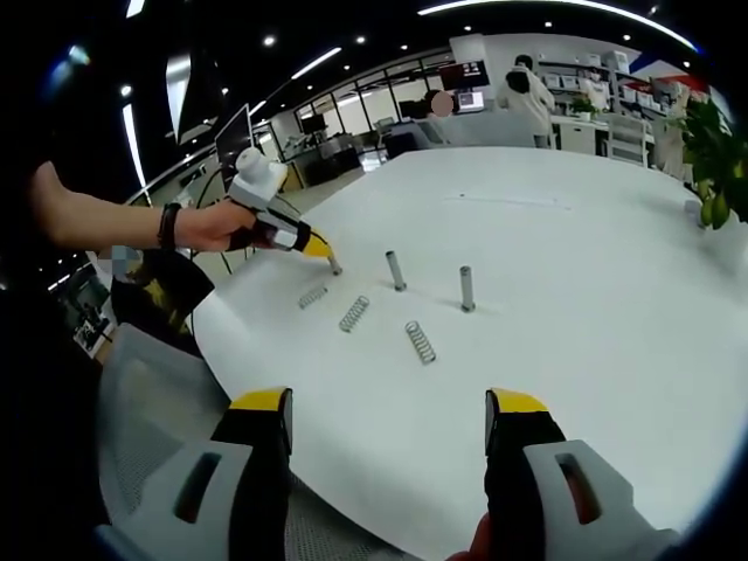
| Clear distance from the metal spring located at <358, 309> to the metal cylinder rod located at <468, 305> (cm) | 12.8 centimetres |
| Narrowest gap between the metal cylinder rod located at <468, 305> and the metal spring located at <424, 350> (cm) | 5.3 centimetres |
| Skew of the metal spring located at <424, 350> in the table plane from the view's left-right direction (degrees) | 75° |
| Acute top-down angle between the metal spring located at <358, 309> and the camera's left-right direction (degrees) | 59° |
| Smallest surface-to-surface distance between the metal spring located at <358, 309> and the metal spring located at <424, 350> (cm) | 7.0 centimetres |
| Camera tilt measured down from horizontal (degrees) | 36° |
